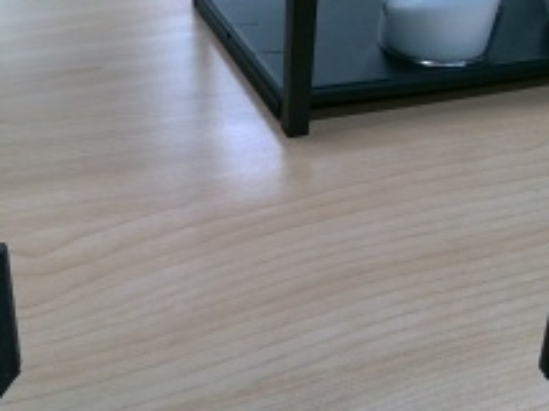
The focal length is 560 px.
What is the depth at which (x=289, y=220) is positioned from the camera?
0.680 ft

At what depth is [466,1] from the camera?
274mm

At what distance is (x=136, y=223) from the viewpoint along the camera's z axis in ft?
0.670

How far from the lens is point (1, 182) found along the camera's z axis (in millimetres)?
223

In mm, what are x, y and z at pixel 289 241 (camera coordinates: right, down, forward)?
(5, 13, 199)

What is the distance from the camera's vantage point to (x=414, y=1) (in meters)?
0.280

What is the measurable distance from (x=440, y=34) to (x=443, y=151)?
0.232 feet

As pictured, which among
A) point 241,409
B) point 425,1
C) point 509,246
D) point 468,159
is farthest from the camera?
point 425,1

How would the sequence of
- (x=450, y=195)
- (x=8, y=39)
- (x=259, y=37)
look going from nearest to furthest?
1. (x=450, y=195)
2. (x=259, y=37)
3. (x=8, y=39)

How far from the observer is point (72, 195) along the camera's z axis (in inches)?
8.54

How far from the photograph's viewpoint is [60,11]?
1.294 feet

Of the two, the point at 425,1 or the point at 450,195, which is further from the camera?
the point at 425,1

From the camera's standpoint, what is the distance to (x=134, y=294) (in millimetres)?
175

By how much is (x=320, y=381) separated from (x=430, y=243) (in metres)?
0.072

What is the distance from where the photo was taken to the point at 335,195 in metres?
0.221

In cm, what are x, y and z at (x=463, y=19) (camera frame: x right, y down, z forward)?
(9.0, -8.9, 27.9)

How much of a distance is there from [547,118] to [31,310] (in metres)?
0.241

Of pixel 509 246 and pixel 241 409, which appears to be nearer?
pixel 241 409

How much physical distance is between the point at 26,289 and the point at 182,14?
10.56 inches

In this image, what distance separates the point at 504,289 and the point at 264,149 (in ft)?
0.374

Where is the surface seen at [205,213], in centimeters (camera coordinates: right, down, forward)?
(-2.7, 0.3, 21.0)

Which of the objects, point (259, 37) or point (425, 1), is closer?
point (425, 1)

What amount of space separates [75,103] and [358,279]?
7.09 inches
